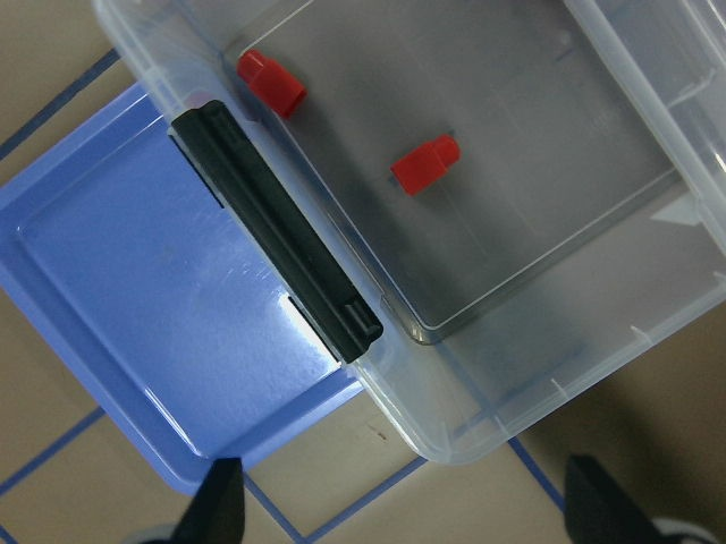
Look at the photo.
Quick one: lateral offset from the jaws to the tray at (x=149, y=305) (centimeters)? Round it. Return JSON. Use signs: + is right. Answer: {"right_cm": -22}
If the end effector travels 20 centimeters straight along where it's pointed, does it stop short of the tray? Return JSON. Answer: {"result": true}
